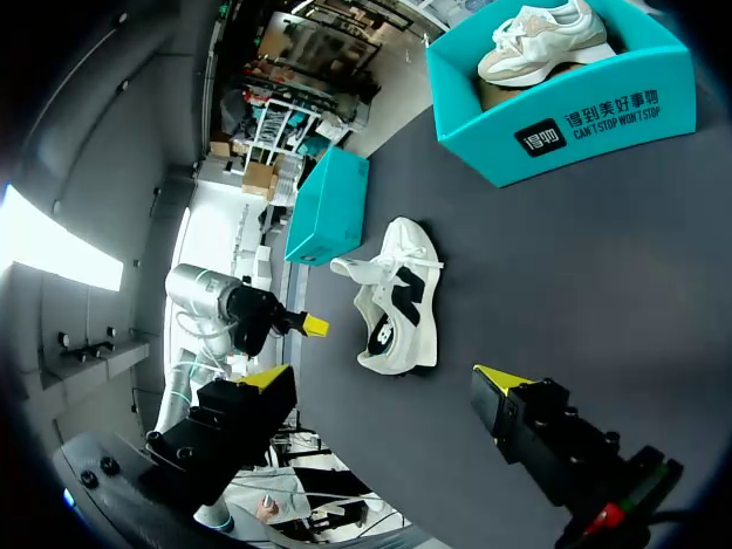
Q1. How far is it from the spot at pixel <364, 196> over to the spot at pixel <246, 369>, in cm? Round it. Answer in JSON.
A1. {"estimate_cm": 433}

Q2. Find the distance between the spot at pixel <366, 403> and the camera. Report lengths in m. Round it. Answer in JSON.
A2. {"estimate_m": 0.54}

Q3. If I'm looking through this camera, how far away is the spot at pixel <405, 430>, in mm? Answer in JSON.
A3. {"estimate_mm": 408}

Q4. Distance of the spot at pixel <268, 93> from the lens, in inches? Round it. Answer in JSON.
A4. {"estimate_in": 95}

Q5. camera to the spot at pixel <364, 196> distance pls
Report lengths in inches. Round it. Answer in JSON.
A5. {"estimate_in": 28}

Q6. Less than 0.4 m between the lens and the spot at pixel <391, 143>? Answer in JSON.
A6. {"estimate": false}

